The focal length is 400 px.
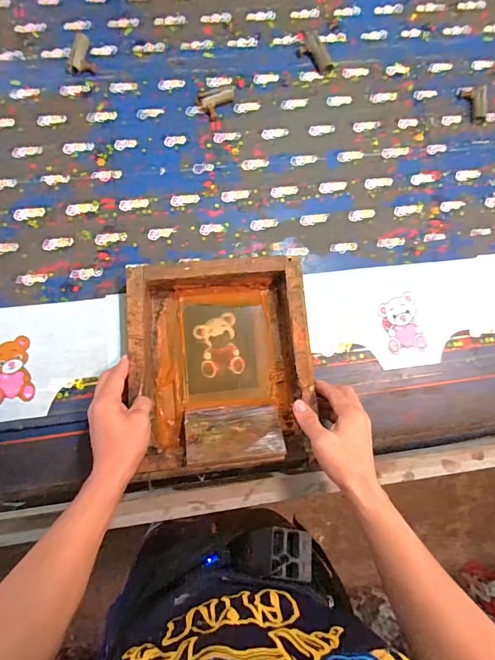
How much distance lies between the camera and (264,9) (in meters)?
0.664

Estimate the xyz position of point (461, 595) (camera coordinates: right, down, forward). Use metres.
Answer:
(0.202, 0.251, 0.375)

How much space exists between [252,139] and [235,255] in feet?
0.636

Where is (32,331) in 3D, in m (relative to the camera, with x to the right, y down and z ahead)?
(-0.296, 0.002, 0.546)

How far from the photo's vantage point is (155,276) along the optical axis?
1.737 ft

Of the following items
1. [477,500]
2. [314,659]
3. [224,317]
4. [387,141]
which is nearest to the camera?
[314,659]

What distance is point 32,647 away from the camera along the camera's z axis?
0.337 meters

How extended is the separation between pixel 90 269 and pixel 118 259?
41 mm

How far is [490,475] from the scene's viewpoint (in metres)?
1.456

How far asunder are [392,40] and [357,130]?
18.1 centimetres

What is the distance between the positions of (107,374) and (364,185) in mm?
474

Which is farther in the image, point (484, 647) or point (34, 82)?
point (34, 82)

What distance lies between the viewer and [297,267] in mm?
545

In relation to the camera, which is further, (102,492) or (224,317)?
(224,317)

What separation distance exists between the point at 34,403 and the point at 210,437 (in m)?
0.246

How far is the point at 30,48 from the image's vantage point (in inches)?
24.82

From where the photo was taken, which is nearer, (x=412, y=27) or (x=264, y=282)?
(x=264, y=282)

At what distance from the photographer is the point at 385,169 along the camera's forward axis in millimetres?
628

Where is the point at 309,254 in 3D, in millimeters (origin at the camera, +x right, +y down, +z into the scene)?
(94, -114, 600)

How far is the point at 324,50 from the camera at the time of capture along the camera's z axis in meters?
0.645

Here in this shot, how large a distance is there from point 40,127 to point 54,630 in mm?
649

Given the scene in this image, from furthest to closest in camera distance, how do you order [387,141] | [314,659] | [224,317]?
1. [387,141]
2. [224,317]
3. [314,659]

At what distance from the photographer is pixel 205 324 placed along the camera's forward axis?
0.568 m
